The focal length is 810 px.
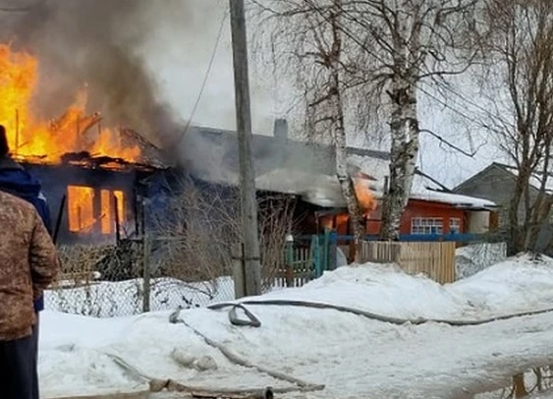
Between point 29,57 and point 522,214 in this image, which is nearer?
point 522,214

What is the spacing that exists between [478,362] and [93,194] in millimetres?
17412

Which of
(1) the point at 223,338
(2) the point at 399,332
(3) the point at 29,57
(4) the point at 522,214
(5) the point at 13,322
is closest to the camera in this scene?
(5) the point at 13,322

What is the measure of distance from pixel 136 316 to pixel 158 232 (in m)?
11.3

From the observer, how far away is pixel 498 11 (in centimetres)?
1567

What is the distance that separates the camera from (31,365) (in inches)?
163

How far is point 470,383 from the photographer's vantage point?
22.0ft

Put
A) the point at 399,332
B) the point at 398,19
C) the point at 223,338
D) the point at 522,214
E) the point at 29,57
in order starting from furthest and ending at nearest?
the point at 29,57, the point at 522,214, the point at 398,19, the point at 399,332, the point at 223,338

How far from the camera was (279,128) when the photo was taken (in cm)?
2630

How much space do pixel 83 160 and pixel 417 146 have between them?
10.5 metres

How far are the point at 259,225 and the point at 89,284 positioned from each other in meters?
4.11

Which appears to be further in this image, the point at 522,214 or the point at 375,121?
the point at 522,214

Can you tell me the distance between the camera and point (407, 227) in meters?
28.7

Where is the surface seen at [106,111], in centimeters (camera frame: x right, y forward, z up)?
(-515, 2462, 267)

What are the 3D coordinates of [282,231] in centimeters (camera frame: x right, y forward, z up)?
(10, 1384, -55)

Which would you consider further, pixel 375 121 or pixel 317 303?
pixel 375 121

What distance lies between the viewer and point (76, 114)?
77.6 ft

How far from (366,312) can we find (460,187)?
33.3m

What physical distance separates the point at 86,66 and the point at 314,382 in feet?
62.0

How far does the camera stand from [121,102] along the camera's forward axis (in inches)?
983

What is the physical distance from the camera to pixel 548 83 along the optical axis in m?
17.0

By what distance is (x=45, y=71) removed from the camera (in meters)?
23.2

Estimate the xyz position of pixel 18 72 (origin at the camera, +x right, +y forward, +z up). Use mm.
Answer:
(-7128, 22490, 3516)
